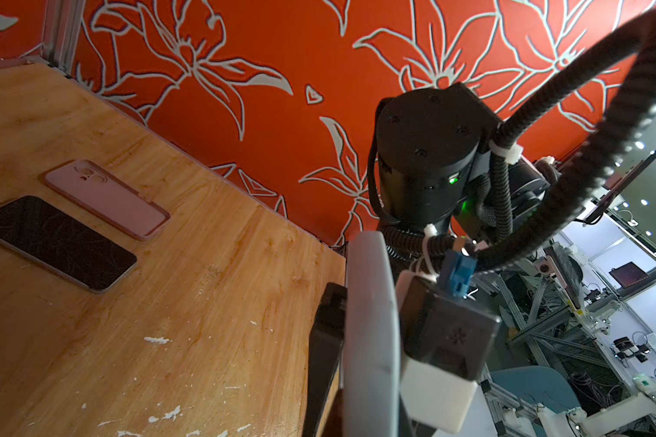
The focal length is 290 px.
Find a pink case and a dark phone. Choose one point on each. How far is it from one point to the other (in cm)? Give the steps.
Pink case: at (107, 197), depth ≈ 45.6 cm
Dark phone: at (57, 243), depth ≈ 37.2 cm
Offset across the image ≈ 6.5 cm
Depth offset = 45.6 - 37.2 = 8.4 cm
Total distance = √(offset across the image² + depth offset²) = √(6.5² + 8.4²) = 10.6 cm
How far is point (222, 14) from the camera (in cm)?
56.8
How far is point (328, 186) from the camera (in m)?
0.771
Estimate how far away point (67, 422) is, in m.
0.291
